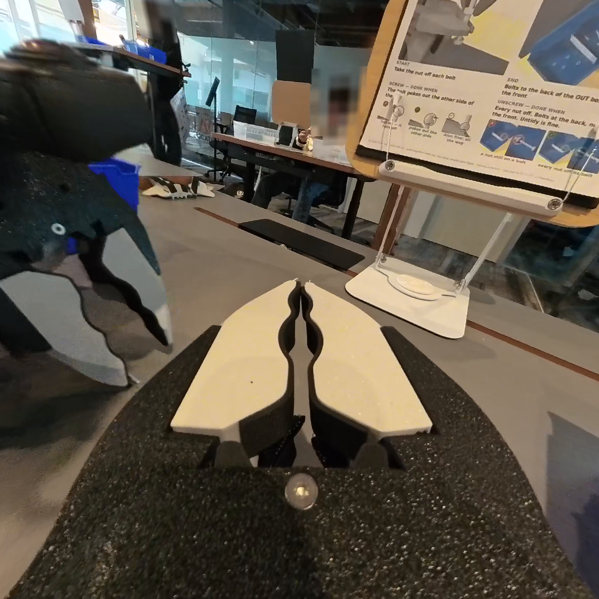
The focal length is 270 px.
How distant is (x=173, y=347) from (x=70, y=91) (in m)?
0.194

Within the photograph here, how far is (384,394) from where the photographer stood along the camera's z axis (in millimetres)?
70

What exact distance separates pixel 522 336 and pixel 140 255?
47.2 centimetres

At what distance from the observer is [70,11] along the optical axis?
8.160 ft

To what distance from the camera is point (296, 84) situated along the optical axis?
1707 mm

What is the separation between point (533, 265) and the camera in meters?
3.216

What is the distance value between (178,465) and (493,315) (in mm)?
493

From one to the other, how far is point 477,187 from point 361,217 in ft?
12.573

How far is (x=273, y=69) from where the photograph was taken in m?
4.027

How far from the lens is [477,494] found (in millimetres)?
50

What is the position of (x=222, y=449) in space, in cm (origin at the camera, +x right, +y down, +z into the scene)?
(-1.6, 3.2, 5.7)

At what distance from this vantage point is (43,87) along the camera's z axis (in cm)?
7.8

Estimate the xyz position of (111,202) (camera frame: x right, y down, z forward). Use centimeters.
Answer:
(-11.8, -6.0, 17.3)

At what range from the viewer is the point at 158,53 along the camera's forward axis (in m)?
2.618

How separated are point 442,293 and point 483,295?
0.111m

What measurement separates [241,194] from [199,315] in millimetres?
2641

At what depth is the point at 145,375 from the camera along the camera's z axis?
0.691 ft

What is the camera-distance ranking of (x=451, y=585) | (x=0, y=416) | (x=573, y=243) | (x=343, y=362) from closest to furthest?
(x=451, y=585), (x=343, y=362), (x=0, y=416), (x=573, y=243)

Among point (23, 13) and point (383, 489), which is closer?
point (383, 489)

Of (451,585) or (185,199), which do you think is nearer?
(451,585)

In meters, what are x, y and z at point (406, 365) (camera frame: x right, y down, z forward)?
(0.032, 0.020, 0.079)

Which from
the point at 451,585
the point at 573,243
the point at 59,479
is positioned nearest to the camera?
the point at 451,585

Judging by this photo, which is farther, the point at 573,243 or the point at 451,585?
the point at 573,243
